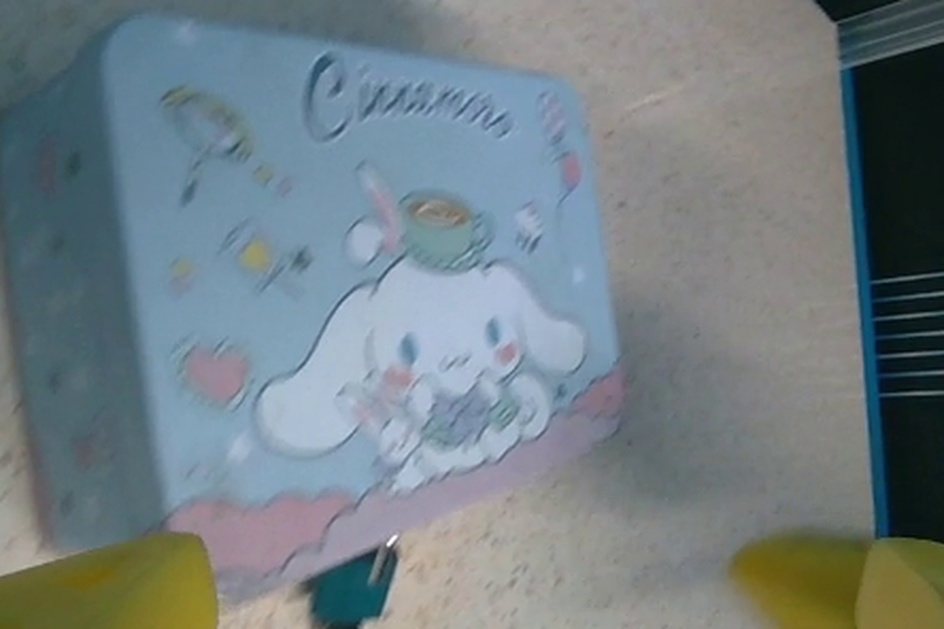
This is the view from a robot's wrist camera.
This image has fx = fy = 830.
the tin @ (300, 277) forward distance from tips along the tool axis (meters)	0.107
end effector approach offset of the padlock (meters)	0.122
sideways move to the tin (meters; positive means right)	-0.056
required lateral move for the padlock	left
